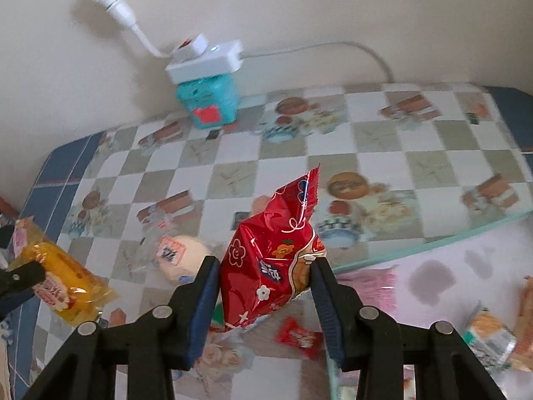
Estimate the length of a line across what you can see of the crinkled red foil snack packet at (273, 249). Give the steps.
True size ≈ 3.9 cm
Edges: (247, 219), (307, 287)
Size in the image = √((307 - 247)² + (287 - 219)²) = 91 px
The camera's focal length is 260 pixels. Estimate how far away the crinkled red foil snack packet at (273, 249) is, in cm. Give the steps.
Depth = focal length · true size / size in the image = 260 · 3.9 / 91 = 11.1 cm
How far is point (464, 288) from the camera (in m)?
0.199
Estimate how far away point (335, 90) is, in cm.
40.1
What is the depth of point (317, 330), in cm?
22.5
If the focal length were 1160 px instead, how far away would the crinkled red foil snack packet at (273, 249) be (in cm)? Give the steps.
Depth = focal length · true size / size in the image = 1160 · 3.9 / 91 = 49.7 cm
